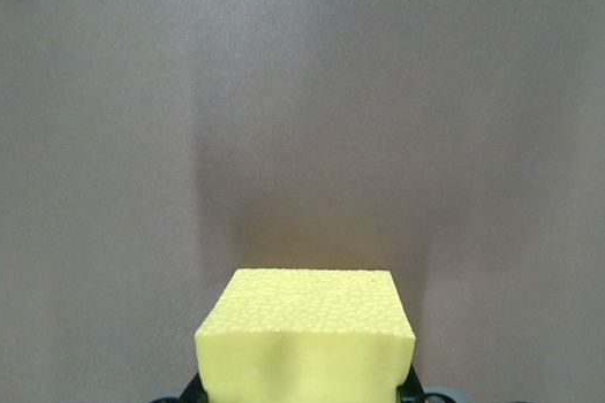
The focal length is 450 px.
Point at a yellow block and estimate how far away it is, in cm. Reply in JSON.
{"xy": [304, 350], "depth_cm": 11.5}
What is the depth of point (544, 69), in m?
0.169
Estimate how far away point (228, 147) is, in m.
0.169
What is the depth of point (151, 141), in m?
0.167
